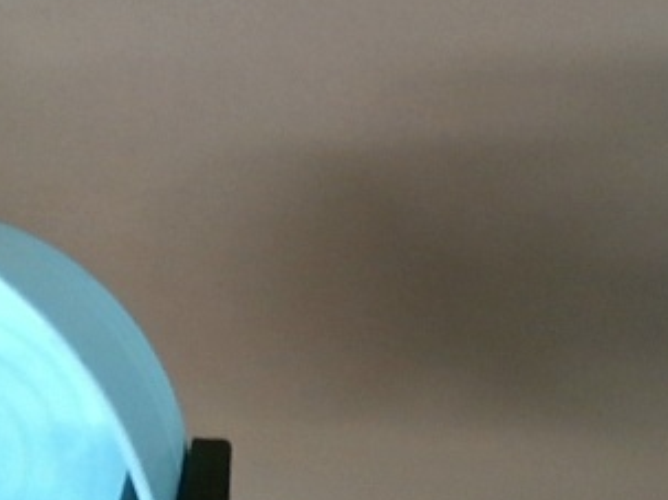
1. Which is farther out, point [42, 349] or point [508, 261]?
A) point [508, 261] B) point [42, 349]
A
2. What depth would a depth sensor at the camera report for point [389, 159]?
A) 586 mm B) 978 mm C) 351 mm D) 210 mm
C
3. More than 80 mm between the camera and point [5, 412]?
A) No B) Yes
B
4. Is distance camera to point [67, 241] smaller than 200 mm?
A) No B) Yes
A
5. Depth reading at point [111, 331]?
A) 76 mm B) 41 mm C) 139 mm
C
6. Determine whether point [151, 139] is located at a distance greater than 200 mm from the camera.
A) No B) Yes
B
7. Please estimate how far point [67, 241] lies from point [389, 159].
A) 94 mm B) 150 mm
B
